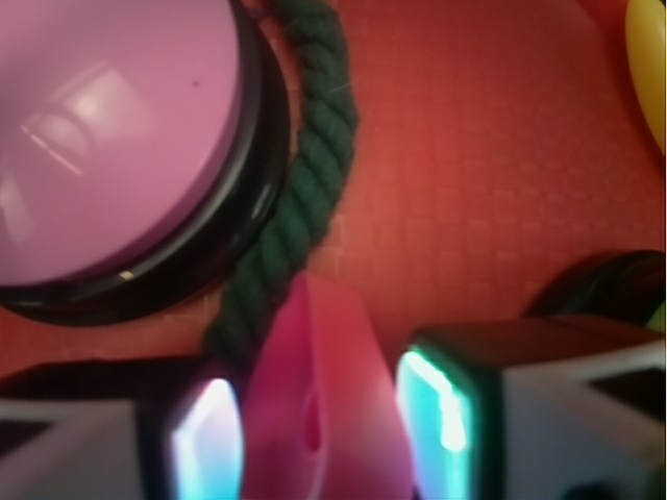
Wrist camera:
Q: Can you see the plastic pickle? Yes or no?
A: no
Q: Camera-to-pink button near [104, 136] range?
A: roughly 5.0 cm
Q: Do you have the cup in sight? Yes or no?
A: no
